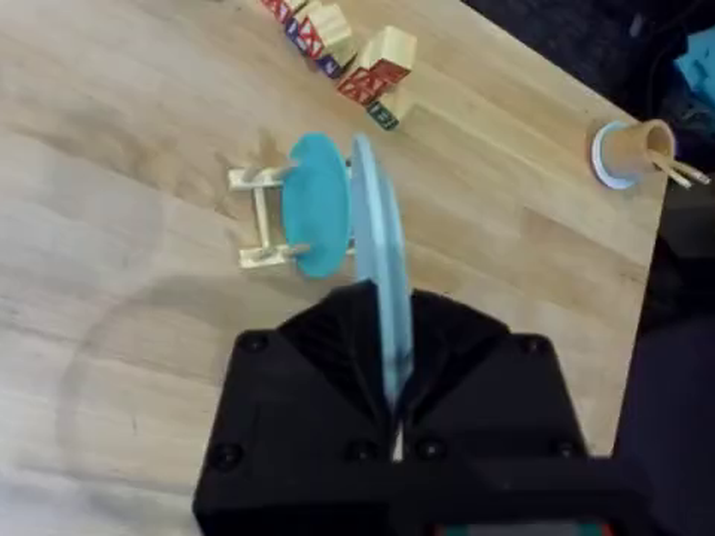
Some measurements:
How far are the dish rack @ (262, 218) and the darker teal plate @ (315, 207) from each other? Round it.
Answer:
6 centimetres
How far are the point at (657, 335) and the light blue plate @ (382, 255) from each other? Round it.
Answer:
125 centimetres
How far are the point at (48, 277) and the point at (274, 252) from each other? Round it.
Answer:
17 centimetres
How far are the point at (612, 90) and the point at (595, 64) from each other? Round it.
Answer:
11 centimetres
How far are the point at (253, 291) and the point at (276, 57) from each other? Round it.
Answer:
21 centimetres
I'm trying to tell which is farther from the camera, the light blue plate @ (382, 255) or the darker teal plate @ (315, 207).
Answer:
The darker teal plate
